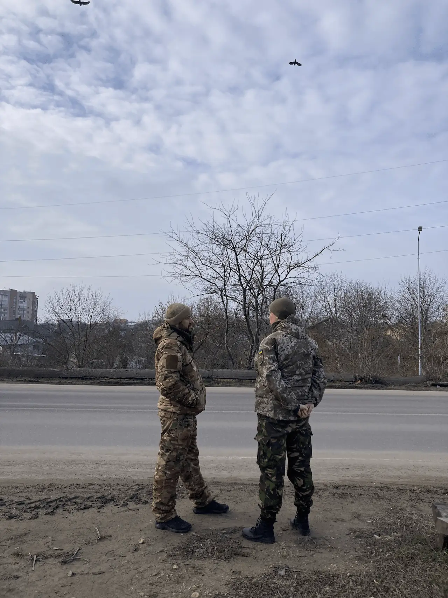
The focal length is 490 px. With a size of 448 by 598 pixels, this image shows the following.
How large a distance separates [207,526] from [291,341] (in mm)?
1647

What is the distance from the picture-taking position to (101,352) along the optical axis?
30812 mm

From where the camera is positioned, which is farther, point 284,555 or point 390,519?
point 390,519

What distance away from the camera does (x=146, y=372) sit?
54.2 feet

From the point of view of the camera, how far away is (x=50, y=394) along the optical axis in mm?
13383

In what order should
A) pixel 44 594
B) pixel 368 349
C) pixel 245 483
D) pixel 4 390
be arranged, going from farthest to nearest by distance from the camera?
1. pixel 368 349
2. pixel 4 390
3. pixel 245 483
4. pixel 44 594

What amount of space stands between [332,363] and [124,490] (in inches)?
748

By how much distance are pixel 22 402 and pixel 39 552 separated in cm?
912

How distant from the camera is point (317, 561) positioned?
3.30 metres

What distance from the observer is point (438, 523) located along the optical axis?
3316 mm

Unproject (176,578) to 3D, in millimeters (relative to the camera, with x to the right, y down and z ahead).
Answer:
(-304, 1776, 3090)

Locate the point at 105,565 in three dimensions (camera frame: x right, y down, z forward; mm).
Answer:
(-801, 1792, 3270)

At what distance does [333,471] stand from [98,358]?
86.2ft

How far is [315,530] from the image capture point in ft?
12.5

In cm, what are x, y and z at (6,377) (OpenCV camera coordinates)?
(-757, 271, 1688)

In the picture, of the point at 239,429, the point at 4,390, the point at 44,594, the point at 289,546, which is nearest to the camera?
the point at 44,594

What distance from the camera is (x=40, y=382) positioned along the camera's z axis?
53.2ft

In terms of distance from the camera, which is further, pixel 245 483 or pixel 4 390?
pixel 4 390

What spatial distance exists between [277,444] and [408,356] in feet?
78.5

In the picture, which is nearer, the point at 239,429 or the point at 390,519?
the point at 390,519

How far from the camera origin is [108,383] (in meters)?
16.1

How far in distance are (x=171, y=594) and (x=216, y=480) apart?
2.37 metres

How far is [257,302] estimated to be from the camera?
19.3m
